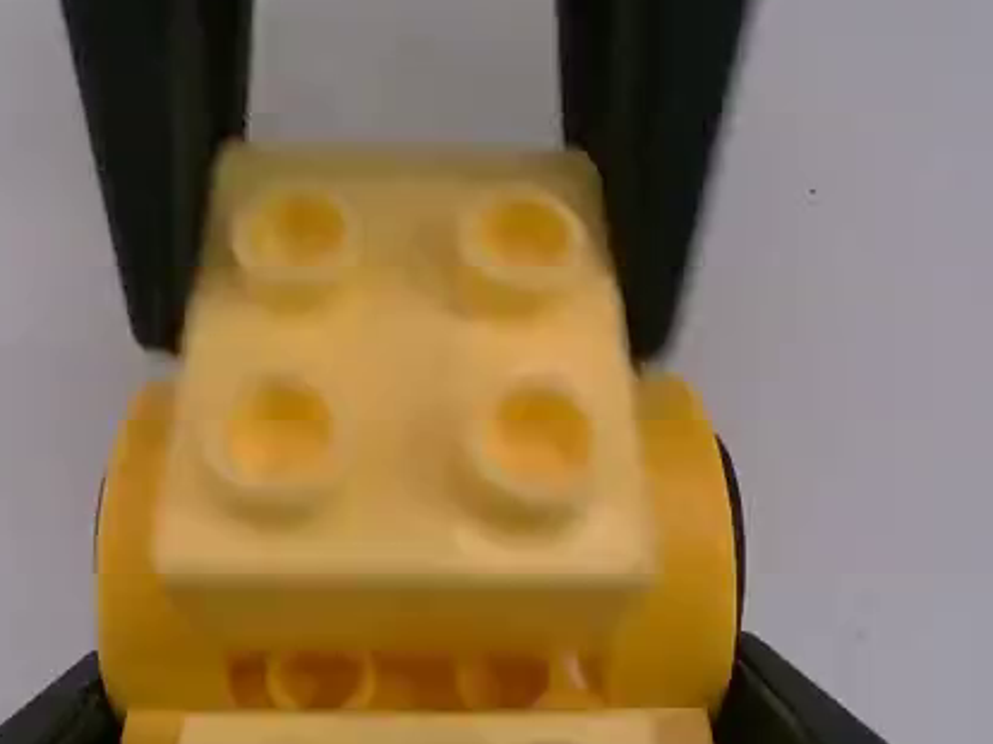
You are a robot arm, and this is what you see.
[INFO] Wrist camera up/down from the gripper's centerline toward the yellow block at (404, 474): up
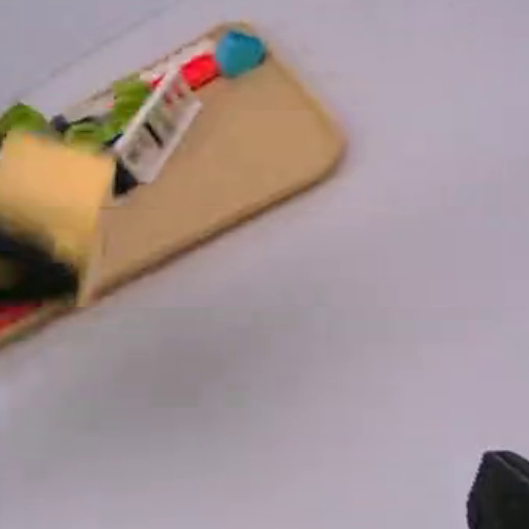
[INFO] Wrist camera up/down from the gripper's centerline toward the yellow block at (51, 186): up
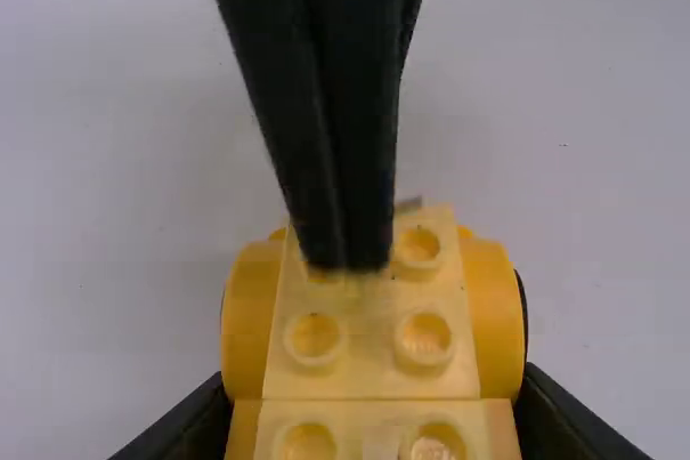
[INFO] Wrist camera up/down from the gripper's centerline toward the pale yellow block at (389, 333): up
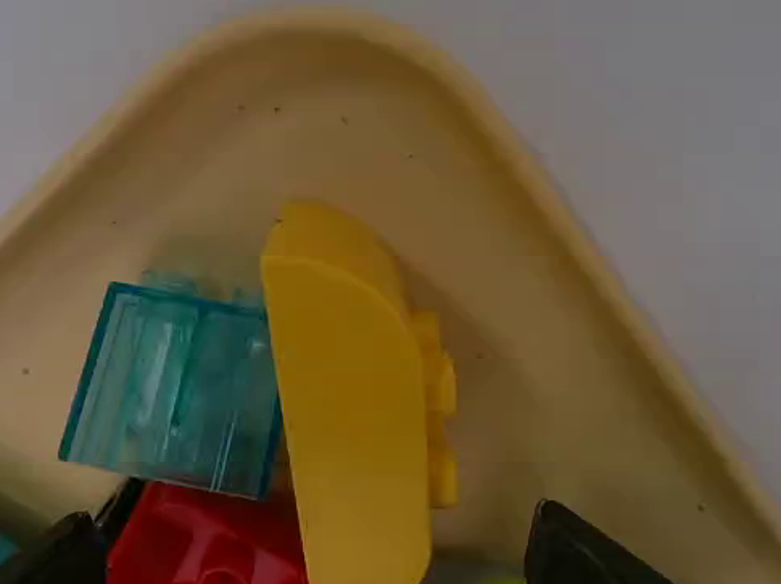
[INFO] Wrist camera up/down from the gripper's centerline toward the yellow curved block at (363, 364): up
